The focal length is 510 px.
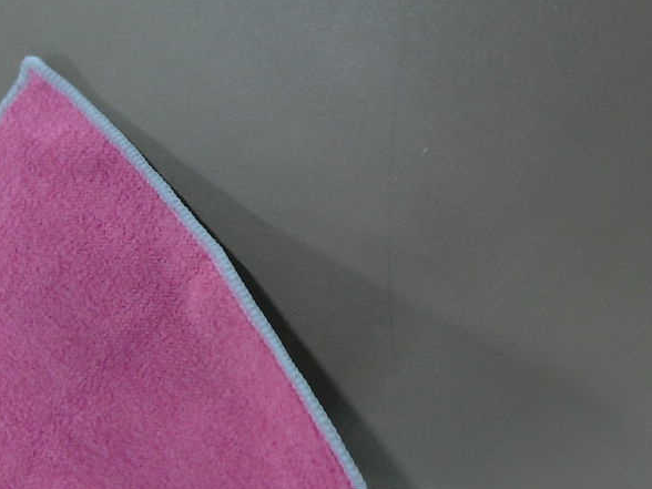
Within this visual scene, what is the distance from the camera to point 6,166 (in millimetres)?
236

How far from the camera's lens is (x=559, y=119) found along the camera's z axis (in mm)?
184

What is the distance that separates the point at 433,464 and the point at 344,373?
50 millimetres

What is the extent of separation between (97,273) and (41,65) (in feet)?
0.324

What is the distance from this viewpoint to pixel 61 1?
229mm

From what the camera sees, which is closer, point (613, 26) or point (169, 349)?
point (613, 26)

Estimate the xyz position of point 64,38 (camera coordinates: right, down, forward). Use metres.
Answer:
(-0.118, -0.093, 0.230)

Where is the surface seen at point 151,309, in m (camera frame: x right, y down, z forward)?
(-0.075, 0.028, 0.220)

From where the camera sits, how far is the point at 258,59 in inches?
8.23

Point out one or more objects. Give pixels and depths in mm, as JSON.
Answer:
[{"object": "pink terry towel", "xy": [105, 367], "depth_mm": 226}]

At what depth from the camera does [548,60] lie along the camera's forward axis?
0.184 meters

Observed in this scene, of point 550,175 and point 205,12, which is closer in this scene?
point 550,175

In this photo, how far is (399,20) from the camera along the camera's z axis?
0.639 ft

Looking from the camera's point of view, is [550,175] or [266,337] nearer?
[550,175]

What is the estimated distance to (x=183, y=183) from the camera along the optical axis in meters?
0.221

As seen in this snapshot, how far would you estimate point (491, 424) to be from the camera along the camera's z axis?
198 millimetres

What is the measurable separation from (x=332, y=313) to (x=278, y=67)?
4.04 inches

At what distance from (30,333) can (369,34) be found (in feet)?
0.653
